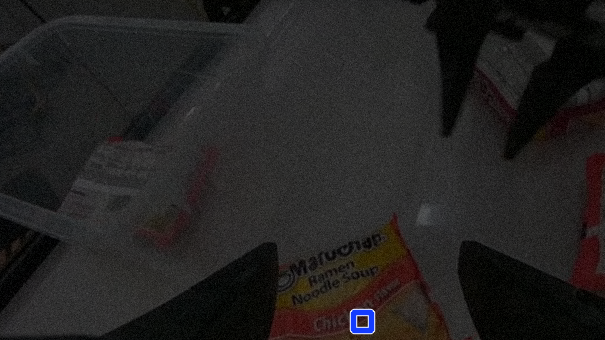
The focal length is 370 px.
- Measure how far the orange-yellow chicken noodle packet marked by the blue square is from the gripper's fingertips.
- Approximately 15.8 centimetres.
